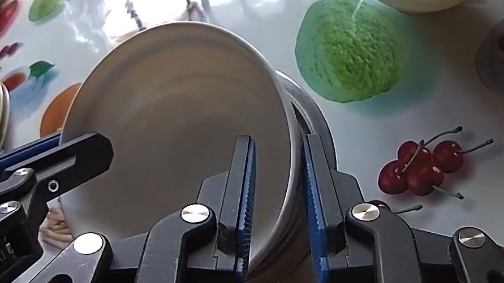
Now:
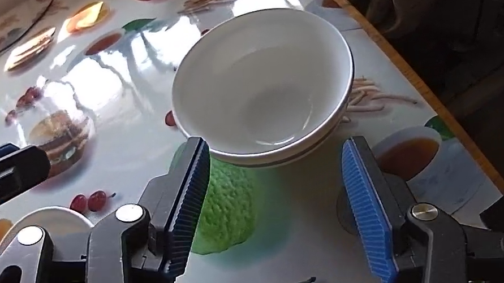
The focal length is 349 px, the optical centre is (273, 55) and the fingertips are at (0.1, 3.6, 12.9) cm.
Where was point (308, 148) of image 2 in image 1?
out of view
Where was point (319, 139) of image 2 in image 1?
out of view
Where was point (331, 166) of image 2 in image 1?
[467, 30]
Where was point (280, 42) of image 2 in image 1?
out of view
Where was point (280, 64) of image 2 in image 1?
out of view
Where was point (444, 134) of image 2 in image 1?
out of view
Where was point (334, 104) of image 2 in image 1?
out of view
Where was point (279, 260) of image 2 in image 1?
[426, 109]
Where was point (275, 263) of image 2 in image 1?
[422, 111]
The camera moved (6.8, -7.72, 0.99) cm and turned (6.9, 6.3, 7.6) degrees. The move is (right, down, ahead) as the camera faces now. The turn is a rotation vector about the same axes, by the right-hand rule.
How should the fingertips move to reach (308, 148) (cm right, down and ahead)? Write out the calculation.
Match in image 1: out of view, so can't triangulate
Depth by eye ≈ 17.4 cm
Right of the camera ≈ 1.8 cm
Down from the camera ≈ 4.8 cm
From the fingertips = (right, down, depth) - fingertips = (1.8, 4.8, 17.4) - (0.1, 3.6, 12.9) = (1.7, 1.2, 4.5) cm
Between the fingers? no
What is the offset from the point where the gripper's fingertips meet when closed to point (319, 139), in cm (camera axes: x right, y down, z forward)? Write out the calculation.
Match in image 1: out of view, so can't triangulate
Depth by eye ≈ 17.4 cm
Right of the camera ≈ 2.4 cm
Down from the camera ≈ 4.3 cm
From the fingertips = (right, down, depth) - fingertips = (2.4, 4.3, 17.4) - (0.1, 3.6, 12.9) = (2.3, 0.7, 4.5) cm
Between the fingers? no
